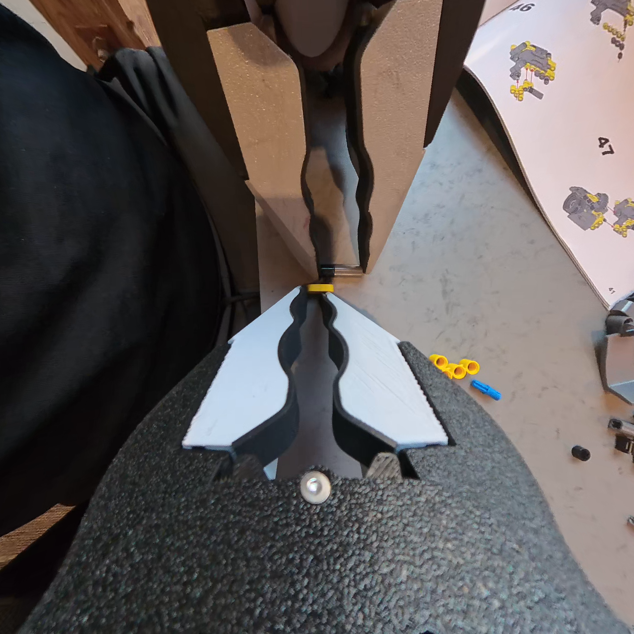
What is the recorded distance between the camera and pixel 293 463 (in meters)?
0.154

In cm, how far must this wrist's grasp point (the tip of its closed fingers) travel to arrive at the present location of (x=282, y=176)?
6.5

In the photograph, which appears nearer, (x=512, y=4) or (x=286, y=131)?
(x=286, y=131)

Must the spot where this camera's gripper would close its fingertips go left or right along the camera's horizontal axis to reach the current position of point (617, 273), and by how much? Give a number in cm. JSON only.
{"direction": "right", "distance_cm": 17.9}

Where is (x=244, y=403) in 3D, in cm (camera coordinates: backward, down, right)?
(-7.3, 2.4, -2.0)

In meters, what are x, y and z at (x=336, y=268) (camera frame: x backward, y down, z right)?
(-0.152, -0.028, 0.011)

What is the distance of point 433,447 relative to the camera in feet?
0.208

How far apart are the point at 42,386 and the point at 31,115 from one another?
0.419ft

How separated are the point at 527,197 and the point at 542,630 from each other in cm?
19.3

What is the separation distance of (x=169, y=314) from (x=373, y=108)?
163 millimetres

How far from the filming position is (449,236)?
0.158 metres

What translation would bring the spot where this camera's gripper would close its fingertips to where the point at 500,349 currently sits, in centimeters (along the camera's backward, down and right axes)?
(-0.5, 3.3, 10.9)

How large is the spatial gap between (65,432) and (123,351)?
0.050m

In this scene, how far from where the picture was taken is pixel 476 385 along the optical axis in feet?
0.501

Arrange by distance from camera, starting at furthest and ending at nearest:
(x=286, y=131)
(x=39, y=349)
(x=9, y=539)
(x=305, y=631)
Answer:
(x=9, y=539) > (x=39, y=349) > (x=286, y=131) > (x=305, y=631)

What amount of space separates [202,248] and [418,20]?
0.181 m

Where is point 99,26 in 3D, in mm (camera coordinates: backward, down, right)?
(-630, -687, -514)

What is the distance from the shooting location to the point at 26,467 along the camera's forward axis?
0.450 ft

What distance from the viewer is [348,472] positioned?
0.507 ft

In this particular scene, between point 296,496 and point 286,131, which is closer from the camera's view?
point 296,496

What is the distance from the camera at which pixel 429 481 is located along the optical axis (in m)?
0.056

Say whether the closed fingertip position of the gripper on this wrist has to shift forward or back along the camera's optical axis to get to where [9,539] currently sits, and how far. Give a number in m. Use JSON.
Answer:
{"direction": "forward", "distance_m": 0.620}

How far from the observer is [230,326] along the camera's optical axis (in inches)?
9.46

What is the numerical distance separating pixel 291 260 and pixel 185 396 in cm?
10.1

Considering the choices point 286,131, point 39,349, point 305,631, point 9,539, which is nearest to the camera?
point 305,631

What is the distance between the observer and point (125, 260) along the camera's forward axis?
0.150 meters

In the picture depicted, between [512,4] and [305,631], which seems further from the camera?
[512,4]
